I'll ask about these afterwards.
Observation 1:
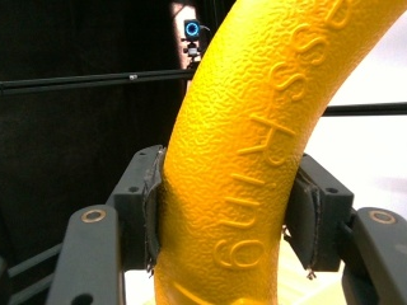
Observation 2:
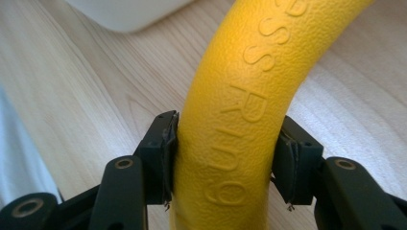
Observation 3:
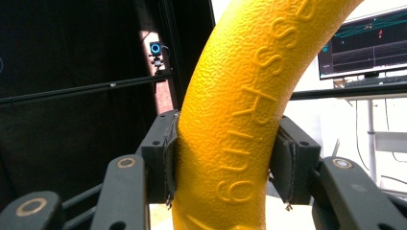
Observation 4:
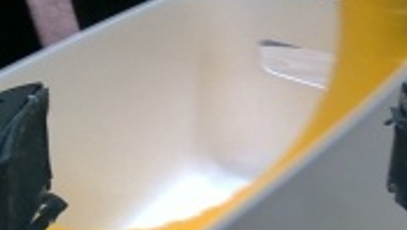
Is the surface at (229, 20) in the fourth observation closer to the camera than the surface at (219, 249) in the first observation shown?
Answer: no
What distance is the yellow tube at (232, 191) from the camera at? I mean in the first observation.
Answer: approximately 7 cm
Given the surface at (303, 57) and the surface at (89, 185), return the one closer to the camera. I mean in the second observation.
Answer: the surface at (303, 57)
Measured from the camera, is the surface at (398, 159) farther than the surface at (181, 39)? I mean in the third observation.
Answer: yes
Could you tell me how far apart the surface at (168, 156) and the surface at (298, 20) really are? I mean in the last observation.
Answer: approximately 14 cm
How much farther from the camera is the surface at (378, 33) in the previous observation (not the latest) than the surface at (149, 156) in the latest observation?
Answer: 82 cm
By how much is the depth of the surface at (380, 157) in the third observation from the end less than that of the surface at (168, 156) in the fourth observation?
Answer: 25 cm
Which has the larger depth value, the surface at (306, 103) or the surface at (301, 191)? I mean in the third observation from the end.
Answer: the surface at (306, 103)
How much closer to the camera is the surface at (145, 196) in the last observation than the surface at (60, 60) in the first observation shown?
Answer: 60 cm
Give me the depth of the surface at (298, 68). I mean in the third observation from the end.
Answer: approximately 7 cm
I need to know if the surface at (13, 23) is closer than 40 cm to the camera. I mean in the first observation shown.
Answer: no
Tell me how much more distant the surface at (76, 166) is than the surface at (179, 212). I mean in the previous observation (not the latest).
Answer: approximately 103 cm
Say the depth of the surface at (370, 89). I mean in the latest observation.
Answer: approximately 22 cm
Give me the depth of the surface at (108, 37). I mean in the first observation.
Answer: approximately 108 cm
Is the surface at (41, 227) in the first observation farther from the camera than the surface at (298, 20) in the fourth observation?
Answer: yes
